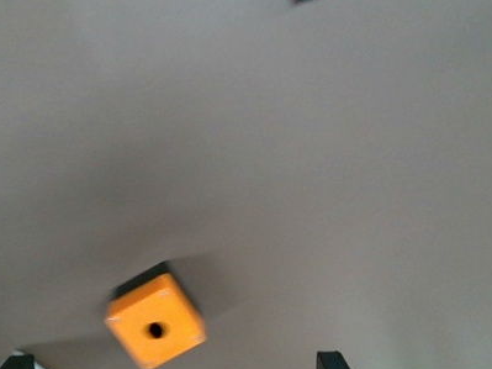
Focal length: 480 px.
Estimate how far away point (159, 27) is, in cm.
46.2
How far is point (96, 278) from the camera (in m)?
0.543
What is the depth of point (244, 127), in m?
0.500
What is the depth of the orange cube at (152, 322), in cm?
50.4
